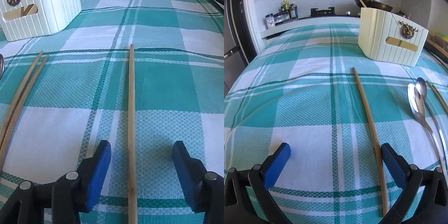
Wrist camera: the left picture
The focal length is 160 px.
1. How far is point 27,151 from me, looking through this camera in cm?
~13.6 centimetres
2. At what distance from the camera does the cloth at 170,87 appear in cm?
~15.7 centimetres
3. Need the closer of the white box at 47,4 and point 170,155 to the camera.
point 170,155
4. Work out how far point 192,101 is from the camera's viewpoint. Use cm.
~14.3 centimetres
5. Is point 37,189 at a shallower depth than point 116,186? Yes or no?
yes
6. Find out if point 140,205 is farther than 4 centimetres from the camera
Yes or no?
yes
